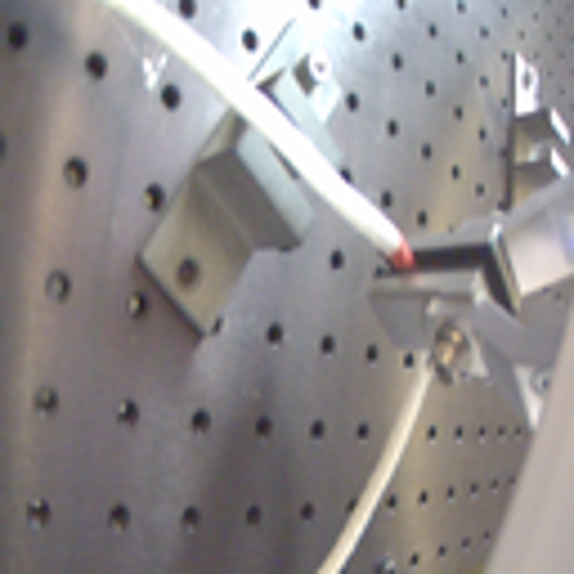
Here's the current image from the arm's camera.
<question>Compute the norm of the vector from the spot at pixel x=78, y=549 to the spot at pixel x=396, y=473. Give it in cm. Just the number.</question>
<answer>14.1</answer>
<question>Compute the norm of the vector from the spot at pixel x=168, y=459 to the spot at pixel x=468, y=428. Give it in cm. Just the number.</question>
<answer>17.2</answer>
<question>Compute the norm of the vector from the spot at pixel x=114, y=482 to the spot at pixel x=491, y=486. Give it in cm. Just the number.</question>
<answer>22.8</answer>
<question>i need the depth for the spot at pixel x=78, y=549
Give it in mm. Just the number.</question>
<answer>124</answer>
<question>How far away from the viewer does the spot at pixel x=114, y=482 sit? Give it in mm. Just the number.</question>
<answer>131</answer>
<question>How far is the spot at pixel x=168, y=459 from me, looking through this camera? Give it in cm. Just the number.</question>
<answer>14.2</answer>
